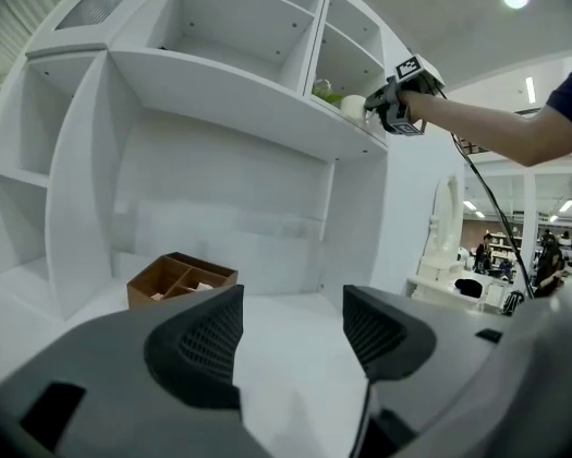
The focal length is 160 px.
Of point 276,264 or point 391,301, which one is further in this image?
point 276,264

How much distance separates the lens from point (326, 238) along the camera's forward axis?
60.6 cm

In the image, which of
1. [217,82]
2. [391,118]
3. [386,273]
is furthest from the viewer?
[386,273]

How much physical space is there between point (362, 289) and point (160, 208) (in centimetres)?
52.8

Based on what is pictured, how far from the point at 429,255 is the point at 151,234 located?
1517 millimetres

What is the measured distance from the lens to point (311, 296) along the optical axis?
0.58 meters

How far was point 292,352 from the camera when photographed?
0.30m

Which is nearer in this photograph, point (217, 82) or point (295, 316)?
point (217, 82)

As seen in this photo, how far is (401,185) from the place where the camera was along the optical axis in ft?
2.46

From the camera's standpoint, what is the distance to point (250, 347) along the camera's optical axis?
30.0cm

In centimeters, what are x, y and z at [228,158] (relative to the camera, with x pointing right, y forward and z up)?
(-17.8, 45.9, 21.1)

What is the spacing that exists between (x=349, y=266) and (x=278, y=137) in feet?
1.50

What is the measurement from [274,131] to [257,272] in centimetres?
43.3

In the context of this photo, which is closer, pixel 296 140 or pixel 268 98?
pixel 268 98

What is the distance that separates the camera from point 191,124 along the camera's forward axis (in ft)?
1.29

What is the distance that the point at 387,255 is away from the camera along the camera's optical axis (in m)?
0.78

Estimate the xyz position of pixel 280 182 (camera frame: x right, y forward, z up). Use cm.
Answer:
(-1.9, 53.7, 15.6)

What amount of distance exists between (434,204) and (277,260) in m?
1.23

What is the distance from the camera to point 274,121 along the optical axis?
1.191ft

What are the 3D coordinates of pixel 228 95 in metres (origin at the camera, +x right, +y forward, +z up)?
(-0.126, 0.271, 0.278)

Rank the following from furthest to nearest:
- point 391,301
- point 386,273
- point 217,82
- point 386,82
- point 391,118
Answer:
point 386,273
point 386,82
point 391,118
point 217,82
point 391,301

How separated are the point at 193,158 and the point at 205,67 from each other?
0.911ft

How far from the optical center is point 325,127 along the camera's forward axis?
0.34 meters
